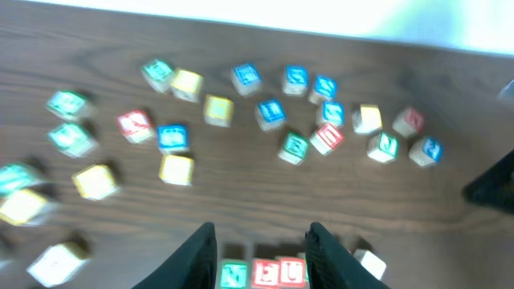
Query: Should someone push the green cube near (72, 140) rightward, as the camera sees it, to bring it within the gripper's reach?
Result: Yes.
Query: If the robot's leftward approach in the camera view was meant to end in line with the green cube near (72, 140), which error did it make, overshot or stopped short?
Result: Stopped short.
